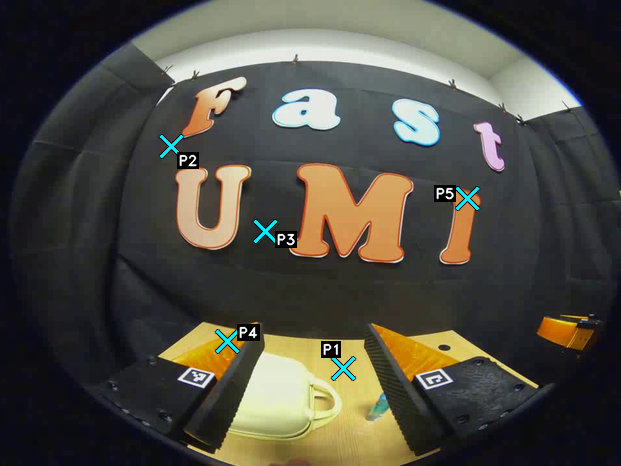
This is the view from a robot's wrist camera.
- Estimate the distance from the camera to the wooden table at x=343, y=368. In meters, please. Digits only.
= 0.601
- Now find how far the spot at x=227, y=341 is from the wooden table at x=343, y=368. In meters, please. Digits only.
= 0.712
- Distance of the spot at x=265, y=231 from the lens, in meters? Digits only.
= 0.708
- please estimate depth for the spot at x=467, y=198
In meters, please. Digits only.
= 0.677
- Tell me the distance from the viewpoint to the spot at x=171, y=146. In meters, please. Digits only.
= 0.722
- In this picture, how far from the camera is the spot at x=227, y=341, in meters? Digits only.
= 0.110
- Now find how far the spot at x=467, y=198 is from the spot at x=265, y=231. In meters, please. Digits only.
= 0.832
